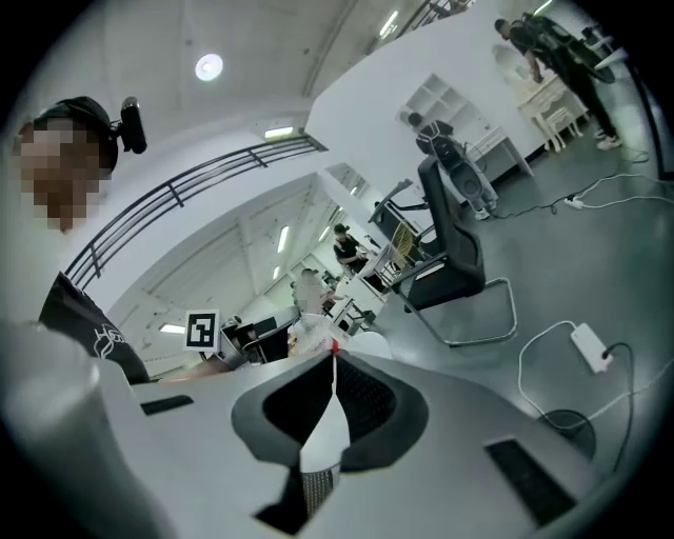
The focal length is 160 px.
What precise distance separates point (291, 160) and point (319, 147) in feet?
4.077

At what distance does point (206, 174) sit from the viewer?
1895mm

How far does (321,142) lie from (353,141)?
83.6cm

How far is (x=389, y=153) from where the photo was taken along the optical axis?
2.407 meters

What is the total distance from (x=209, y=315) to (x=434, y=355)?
124.9 cm

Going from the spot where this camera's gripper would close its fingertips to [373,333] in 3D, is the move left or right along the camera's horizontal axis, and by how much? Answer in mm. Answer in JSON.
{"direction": "right", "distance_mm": 141}

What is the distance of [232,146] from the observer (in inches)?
95.24

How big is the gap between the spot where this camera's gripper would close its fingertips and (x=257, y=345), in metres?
0.184

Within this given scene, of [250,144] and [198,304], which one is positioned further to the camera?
[198,304]

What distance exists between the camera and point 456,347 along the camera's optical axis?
827 millimetres

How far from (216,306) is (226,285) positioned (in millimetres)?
887

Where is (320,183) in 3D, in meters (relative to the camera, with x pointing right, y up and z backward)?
(-0.274, 1.703, -2.766)

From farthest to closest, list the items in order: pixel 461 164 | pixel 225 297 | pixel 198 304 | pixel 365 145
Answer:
pixel 225 297 > pixel 198 304 > pixel 365 145 > pixel 461 164

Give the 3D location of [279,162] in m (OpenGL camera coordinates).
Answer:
(-1.050, 2.103, -2.563)

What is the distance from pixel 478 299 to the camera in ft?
3.080

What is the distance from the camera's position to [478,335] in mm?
750

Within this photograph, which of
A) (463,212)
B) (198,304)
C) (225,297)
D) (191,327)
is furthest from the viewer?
(225,297)

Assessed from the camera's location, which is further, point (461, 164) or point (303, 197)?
point (303, 197)

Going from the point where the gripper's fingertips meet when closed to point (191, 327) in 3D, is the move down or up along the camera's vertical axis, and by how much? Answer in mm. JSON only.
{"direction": "down", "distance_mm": 31}

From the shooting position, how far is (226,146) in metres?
2.366

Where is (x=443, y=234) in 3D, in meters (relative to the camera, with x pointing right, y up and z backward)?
(0.441, 0.160, -0.563)

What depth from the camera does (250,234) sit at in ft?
8.843

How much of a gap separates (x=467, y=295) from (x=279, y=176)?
276.2cm

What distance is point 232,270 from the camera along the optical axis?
11.140 feet

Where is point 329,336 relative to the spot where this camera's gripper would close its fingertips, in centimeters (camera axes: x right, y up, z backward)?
(-0.3, -4.9, -14.1)

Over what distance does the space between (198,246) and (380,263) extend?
2.849 metres
